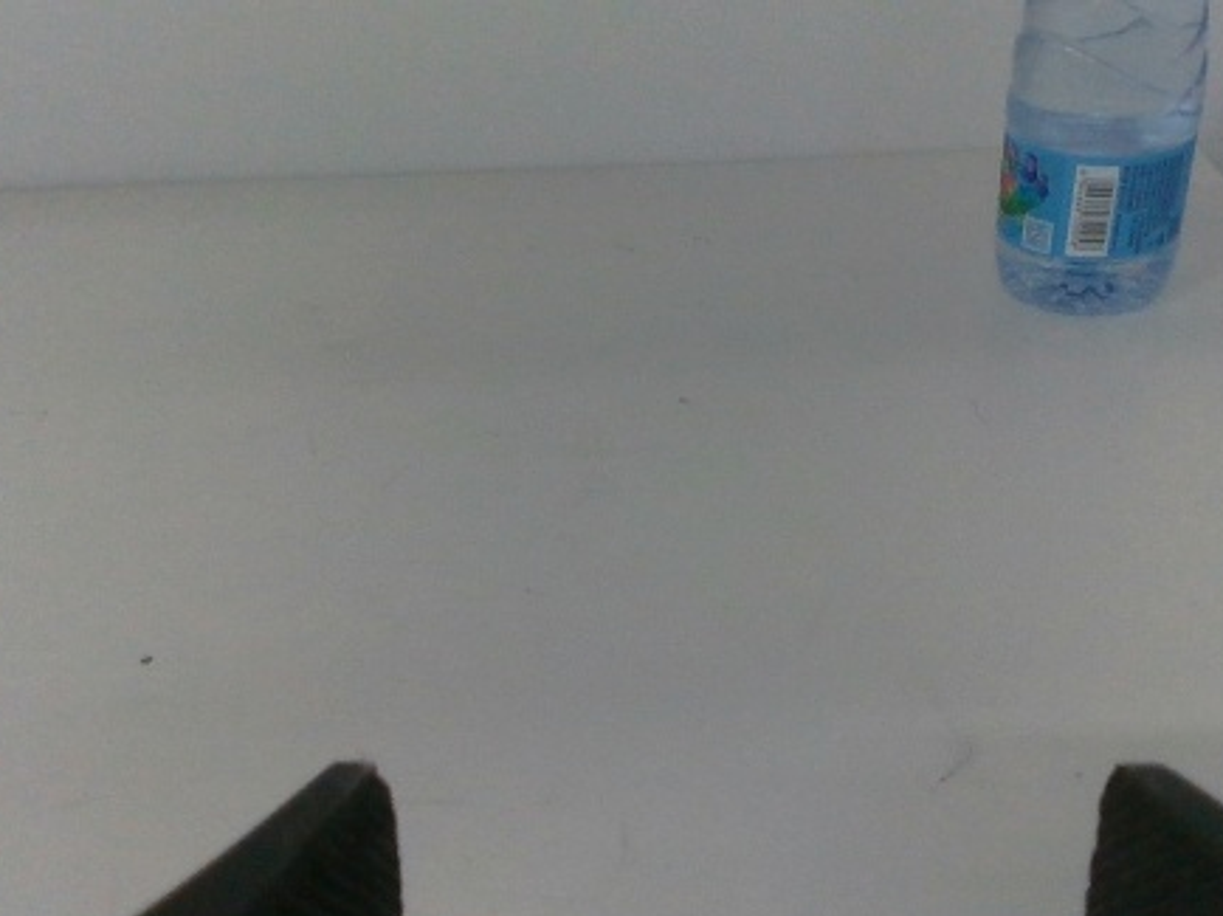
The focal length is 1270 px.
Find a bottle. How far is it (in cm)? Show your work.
Position in the image: (1108, 69)
Edge pixels: (1006, 143), (1191, 163)
Apparent size = √((1191 - 1006)² + (163 - 143)²) = 186 px
Real size ≈ 6.4 cm
Distance from the camera = focal length · real size / apparent size = 1270 · 6.4 / 186 = 43.7 cm
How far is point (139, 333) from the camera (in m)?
0.50
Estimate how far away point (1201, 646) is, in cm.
32.9
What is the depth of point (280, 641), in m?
0.35
